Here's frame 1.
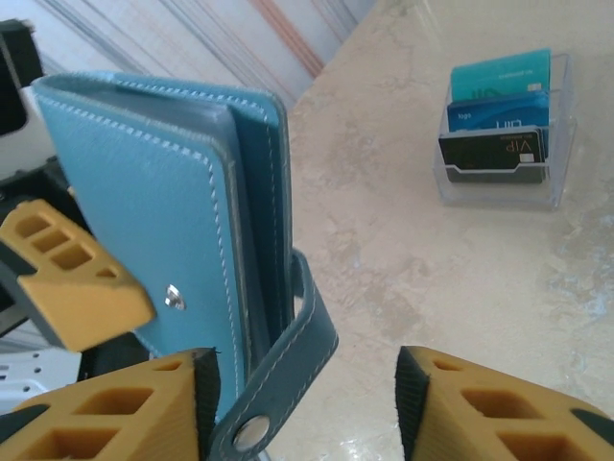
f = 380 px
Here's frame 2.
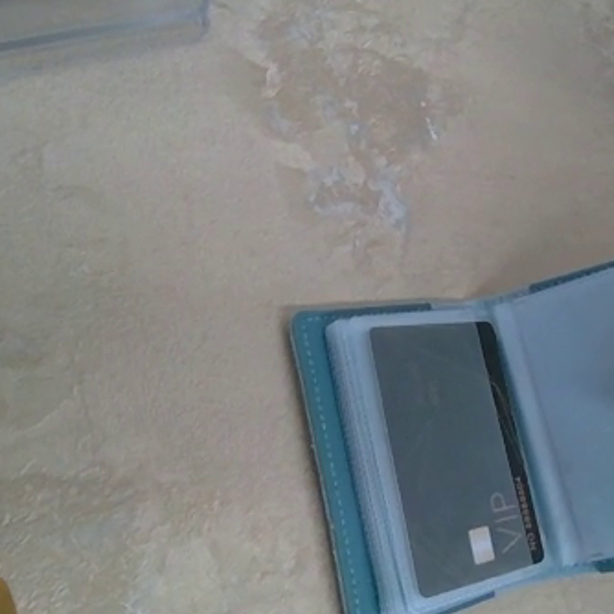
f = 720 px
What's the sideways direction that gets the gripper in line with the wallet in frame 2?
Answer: right
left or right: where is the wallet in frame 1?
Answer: left
